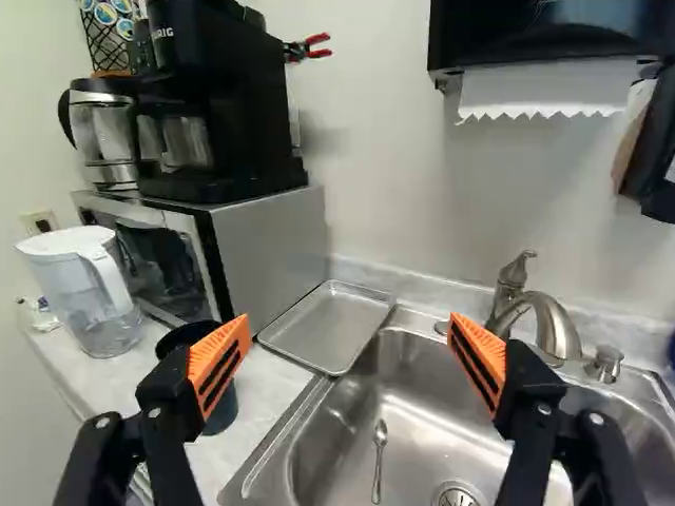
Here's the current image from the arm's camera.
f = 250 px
The microwave seen at (277, 251) — depth? 58.0 centimetres
Say how far the faucet seen at (554, 330) is from the surface at (508, 322). 18.5 centimetres
What's the depth to the faucet seen at (554, 330)? 33.8 centimetres
Can you tell how far the surface at (77, 117) is from the camera? 53.7 centimetres
Could you check if the tray seen at (326, 324) is closer to the camera than 130 centimetres? yes
So is the sink seen at (413, 409) further from the camera than 100 centimetres, would you say? no
How far into the scene is the spoon seen at (380, 447), counting from the camera? 57.7 centimetres
Pick the nearer of the surface at (80, 27) and the surface at (508, 322). the surface at (508, 322)
